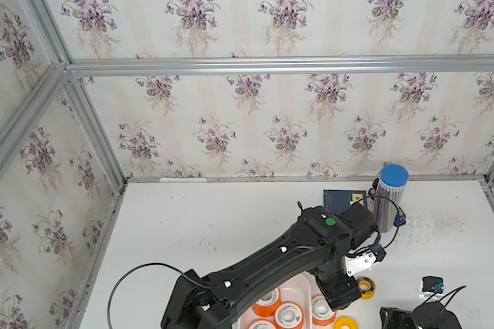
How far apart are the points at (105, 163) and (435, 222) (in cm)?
99.4
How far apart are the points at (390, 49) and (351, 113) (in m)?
0.20
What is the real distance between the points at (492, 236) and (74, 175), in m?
1.17
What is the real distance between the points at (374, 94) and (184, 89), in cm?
51.4
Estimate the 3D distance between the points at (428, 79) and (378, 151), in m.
0.26
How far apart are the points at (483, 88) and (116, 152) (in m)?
1.07
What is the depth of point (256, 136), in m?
1.16
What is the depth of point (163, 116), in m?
1.10
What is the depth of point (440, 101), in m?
1.08
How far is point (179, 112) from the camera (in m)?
1.10
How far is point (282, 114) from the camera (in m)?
1.11
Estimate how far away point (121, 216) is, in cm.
114.6
